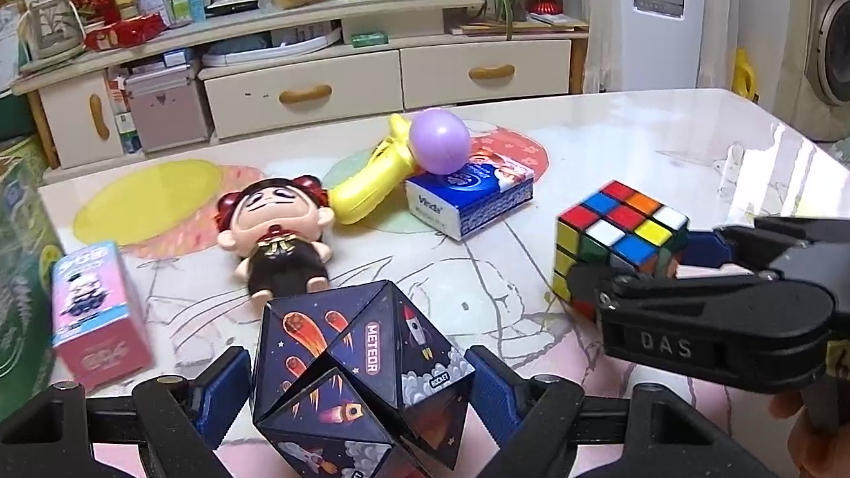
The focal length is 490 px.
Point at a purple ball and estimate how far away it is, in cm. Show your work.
Position in the image: (438, 138)
Edges: (440, 108), (440, 174)
Apparent size = 174 - 108 = 66 px
True size ≈ 4.1 cm
Depth = focal length × true size / apparent size = 490 × 4.1 / 66 = 30.4 cm
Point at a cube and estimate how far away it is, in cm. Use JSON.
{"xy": [359, 382], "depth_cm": 11.9}
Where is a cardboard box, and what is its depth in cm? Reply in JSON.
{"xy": [463, 202], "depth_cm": 27.0}
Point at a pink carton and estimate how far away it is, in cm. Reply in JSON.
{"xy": [98, 315], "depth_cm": 19.6}
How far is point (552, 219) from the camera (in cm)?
28.8
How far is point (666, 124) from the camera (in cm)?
38.5
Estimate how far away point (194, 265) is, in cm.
28.5
